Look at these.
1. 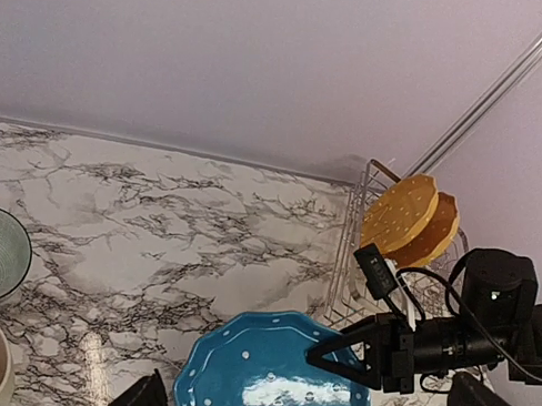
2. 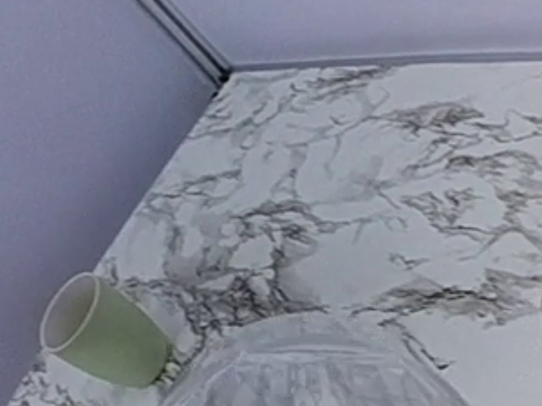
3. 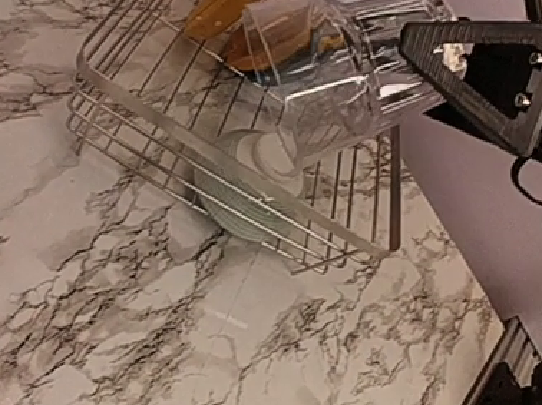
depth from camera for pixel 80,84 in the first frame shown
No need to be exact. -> 51 centimeters
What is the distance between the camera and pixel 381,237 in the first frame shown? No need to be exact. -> 66 centimeters
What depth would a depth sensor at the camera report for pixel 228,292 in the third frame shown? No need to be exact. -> 42 centimeters
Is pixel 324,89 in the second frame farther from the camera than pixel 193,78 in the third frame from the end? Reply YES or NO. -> YES
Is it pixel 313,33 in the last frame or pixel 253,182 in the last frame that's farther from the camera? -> Pixel 253,182 in the last frame
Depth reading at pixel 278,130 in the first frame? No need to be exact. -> 71 centimeters
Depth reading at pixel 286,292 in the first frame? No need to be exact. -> 56 centimeters
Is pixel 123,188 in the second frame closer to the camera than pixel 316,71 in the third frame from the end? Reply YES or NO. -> NO
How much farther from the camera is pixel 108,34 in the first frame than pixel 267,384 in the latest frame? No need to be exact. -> 6 centimeters
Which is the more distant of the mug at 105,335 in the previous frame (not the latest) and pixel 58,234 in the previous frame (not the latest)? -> Pixel 58,234 in the previous frame (not the latest)
